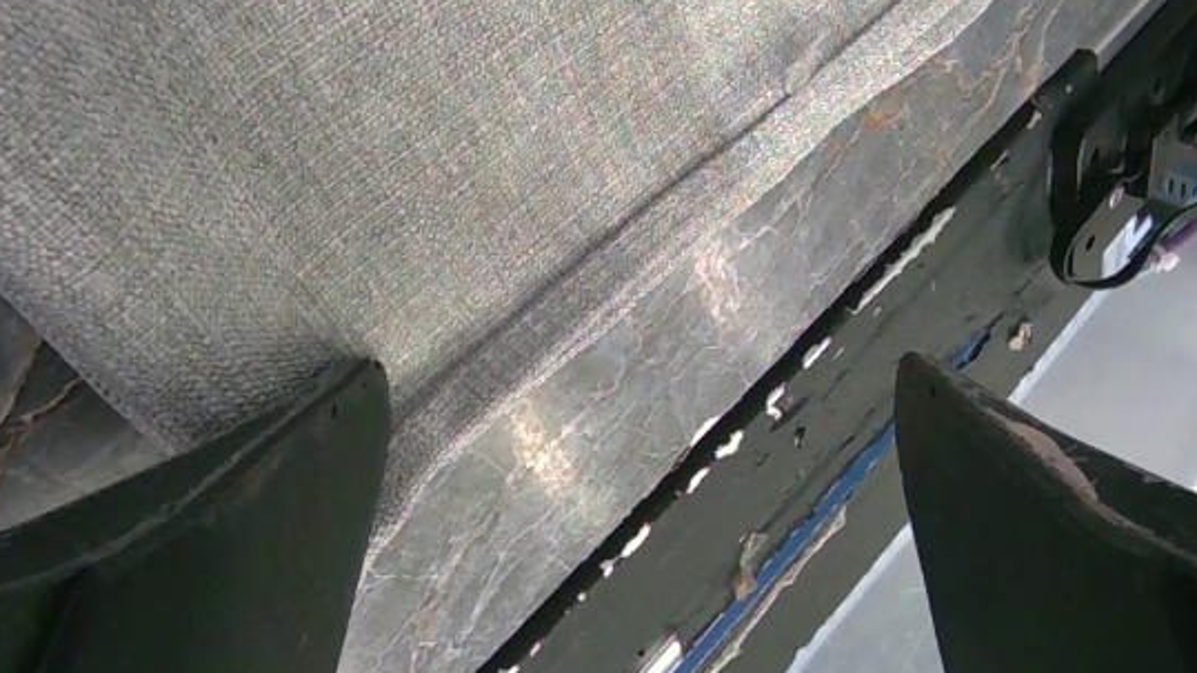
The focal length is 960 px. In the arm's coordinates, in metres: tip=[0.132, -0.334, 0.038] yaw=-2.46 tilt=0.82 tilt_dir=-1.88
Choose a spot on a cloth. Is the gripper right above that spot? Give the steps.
Cloth: at (323, 27)
Going straight down, the gripper lands at: (529, 312)
Error right in the image ≈ -0.029 m
Error up in the image ≈ 0.055 m
Image right, in the arm's axes = (cos(yaw), sin(yaw)) = (cos(-2.46), sin(-2.46)) = (-0.777, -0.630)
Image up, in the arm's axes = (-sin(yaw), cos(yaw)) = (0.630, -0.777)
Move = error right × image right + error up × image up = -0.029 × (-0.777, -0.630) + 0.055 × (0.630, -0.777) = (0.057, -0.024) m
Target = tip + move = (0.132, -0.334) + (0.057, -0.024) = (0.189, -0.358) m
Length of the move = √(0.057² + (-0.024)²) = 0.062 m
Lined up (within 0.02 m)? 0.062 ≥ 0.02, so no
